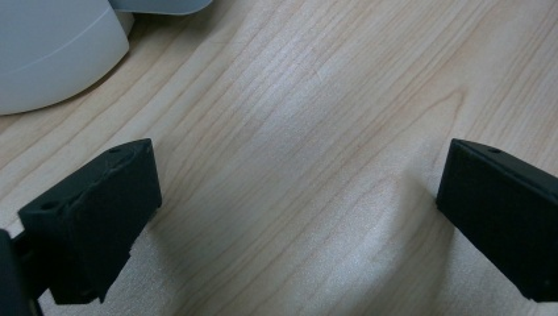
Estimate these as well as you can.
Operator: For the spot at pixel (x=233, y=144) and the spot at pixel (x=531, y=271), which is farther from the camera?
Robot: the spot at pixel (x=233, y=144)
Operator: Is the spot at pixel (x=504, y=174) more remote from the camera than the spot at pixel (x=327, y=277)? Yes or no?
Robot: no
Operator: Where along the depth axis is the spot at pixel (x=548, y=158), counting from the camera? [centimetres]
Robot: 10.3cm
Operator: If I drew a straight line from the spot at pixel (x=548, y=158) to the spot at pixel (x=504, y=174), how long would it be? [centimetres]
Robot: 6.0cm
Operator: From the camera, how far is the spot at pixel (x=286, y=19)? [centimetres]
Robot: 12.6cm
